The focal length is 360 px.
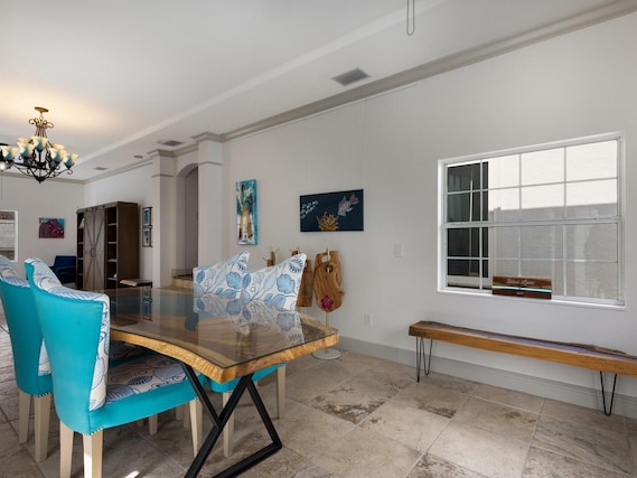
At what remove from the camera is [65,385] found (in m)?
1.52

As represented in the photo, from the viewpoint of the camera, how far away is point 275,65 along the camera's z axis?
11.1ft

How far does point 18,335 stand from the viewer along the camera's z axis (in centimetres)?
195

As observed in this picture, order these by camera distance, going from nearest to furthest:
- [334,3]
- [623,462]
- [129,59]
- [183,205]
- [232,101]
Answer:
[623,462], [334,3], [129,59], [232,101], [183,205]

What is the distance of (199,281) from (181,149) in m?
3.69

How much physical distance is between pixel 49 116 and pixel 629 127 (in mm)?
6185

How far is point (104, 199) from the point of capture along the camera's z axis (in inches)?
330

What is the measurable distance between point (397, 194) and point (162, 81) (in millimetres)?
2673

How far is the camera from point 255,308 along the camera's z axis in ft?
7.66

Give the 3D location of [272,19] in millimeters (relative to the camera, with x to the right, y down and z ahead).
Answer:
(-343, -1644, 2688)

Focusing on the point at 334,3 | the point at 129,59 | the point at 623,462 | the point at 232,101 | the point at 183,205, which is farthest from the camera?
the point at 183,205

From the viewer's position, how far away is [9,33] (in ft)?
9.39

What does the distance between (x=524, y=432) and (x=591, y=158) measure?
1998 millimetres

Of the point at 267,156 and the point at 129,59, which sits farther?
the point at 267,156

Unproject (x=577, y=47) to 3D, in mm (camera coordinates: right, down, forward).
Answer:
(1856, -1373, 2536)

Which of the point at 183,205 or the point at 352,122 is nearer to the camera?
the point at 352,122

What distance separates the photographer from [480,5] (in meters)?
2.39

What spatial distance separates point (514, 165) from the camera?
297 cm

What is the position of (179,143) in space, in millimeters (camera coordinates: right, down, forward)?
(-2237, -1534, 5814)

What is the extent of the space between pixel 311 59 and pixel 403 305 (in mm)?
2391

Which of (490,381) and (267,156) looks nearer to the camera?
(490,381)

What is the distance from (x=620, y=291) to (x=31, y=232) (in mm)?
10692

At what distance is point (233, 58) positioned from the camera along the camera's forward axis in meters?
3.26
